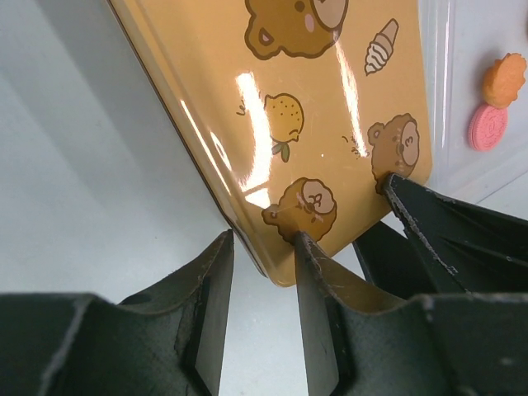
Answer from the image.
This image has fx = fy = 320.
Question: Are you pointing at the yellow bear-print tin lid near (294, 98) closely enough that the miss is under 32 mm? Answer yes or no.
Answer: No

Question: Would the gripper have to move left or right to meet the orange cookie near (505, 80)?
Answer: Right

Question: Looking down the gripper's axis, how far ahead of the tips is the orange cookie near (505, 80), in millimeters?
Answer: 164 mm

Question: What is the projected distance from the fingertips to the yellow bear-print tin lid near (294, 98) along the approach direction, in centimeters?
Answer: 3.7 cm

